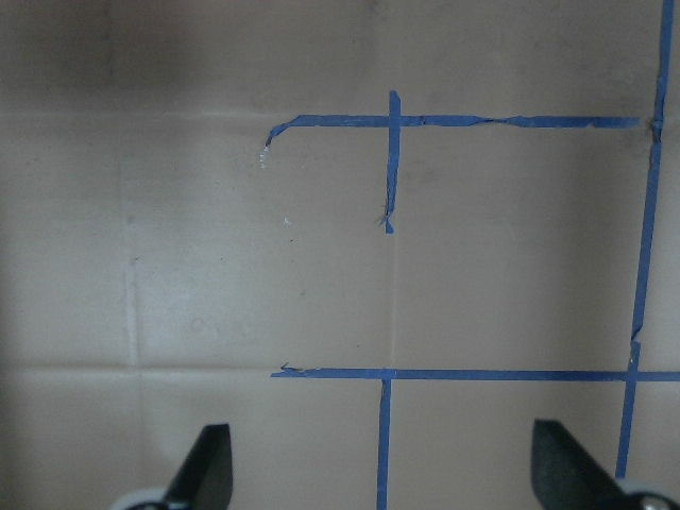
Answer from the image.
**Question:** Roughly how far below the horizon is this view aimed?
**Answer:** 81°

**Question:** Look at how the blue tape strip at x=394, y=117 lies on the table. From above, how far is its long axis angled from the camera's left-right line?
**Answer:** 88°

